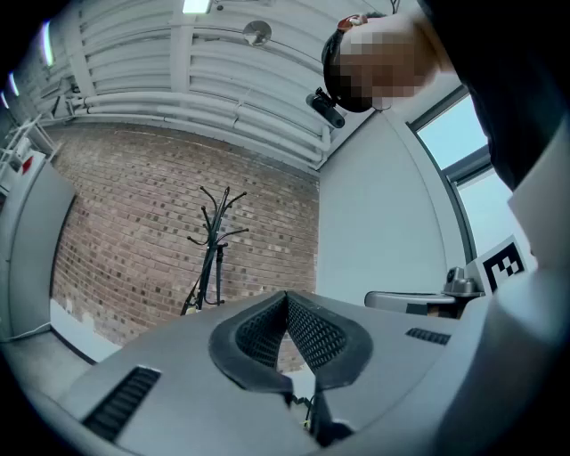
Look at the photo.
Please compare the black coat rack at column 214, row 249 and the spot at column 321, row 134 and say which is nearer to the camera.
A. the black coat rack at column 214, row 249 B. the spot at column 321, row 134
A.
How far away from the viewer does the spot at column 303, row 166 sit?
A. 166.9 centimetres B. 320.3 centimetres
A.
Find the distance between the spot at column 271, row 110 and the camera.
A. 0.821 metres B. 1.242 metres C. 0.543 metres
B.
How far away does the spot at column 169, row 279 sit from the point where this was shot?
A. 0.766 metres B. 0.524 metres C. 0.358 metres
A.
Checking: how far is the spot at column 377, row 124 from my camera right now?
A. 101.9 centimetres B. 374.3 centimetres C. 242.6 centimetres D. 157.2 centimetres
A.
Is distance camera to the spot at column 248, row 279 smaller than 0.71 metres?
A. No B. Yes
A.
